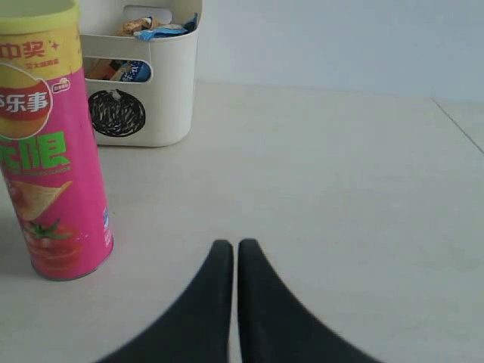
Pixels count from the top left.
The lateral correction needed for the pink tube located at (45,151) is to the left.
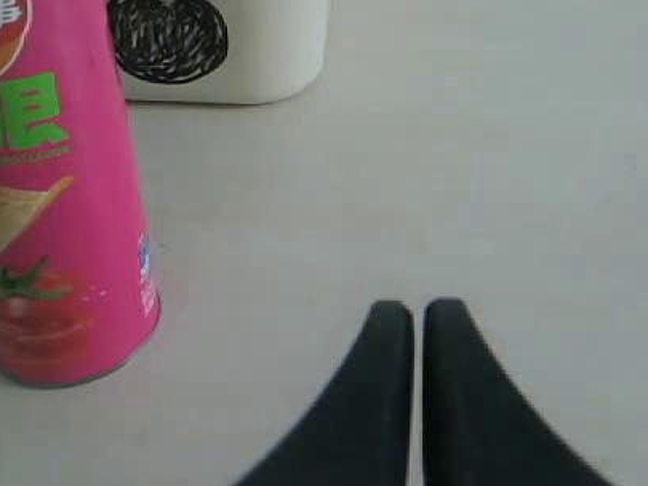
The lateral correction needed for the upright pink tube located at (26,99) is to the left.
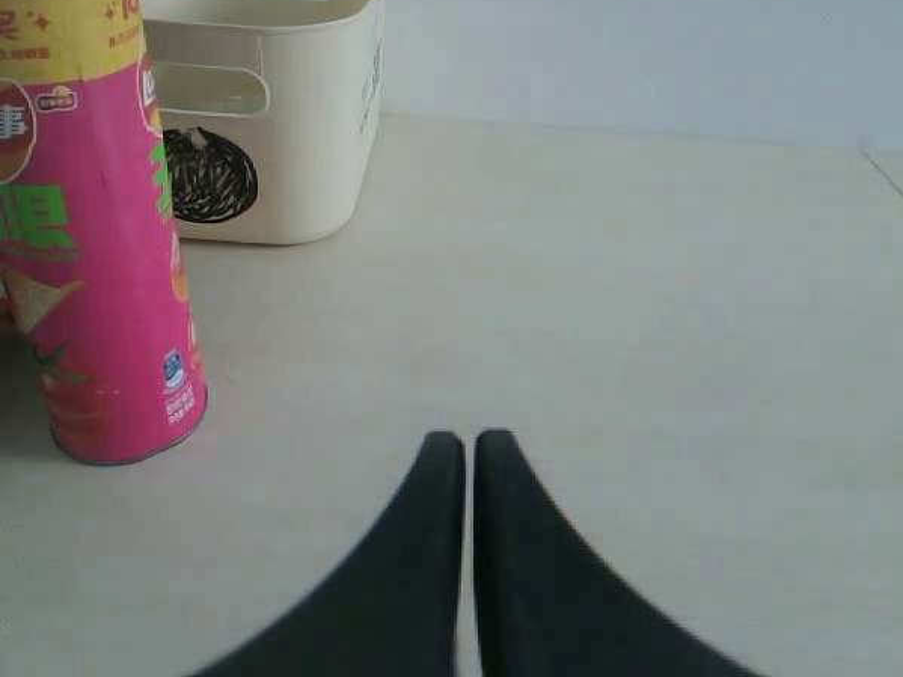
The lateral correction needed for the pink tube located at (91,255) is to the left.
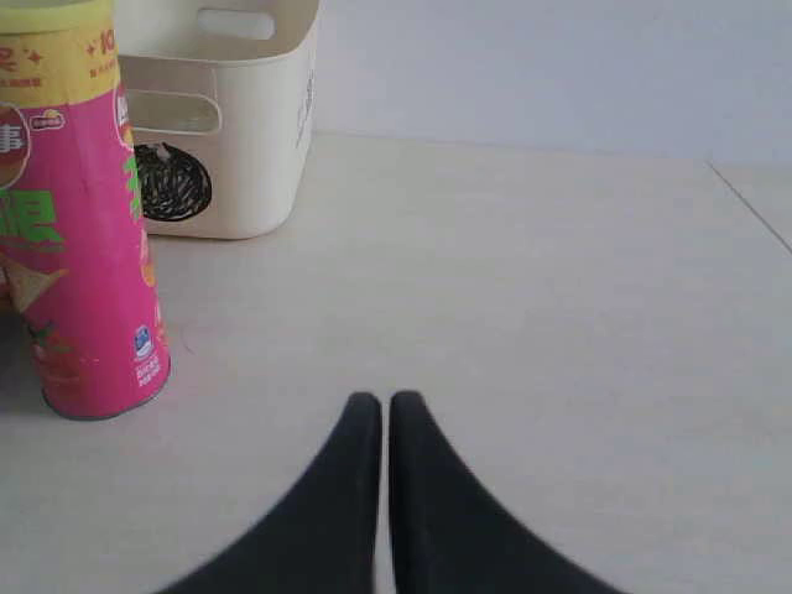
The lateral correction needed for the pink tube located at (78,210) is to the left.
